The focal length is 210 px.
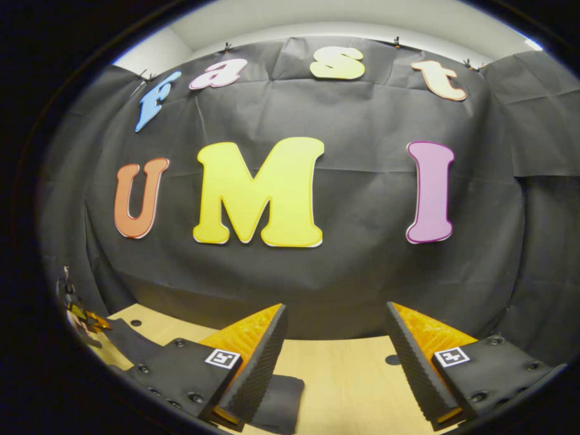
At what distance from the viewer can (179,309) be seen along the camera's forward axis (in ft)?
1.93

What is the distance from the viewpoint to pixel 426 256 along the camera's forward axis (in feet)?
1.51

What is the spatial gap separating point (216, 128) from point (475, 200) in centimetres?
80.2

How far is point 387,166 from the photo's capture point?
0.47 metres

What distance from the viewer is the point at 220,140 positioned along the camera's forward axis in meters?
0.53

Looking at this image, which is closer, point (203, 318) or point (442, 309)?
point (442, 309)

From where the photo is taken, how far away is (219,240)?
52.3 centimetres

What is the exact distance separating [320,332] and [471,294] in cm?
53.0

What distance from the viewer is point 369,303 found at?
1.632ft

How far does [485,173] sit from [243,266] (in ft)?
2.57

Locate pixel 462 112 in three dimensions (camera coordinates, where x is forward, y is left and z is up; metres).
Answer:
(0.414, -0.521, 0.424)

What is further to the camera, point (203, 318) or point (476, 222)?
point (203, 318)

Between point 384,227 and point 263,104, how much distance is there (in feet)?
1.72

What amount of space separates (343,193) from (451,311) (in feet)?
1.85

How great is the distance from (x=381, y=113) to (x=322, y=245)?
18.15 inches

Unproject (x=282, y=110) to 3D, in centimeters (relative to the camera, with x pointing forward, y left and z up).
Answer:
(52.0, 3.6, 34.5)

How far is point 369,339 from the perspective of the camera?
0.51 meters

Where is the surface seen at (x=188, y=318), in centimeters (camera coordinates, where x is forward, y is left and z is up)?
(59.4, 39.0, -38.8)

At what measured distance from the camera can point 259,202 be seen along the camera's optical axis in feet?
1.66

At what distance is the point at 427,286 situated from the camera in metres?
0.47
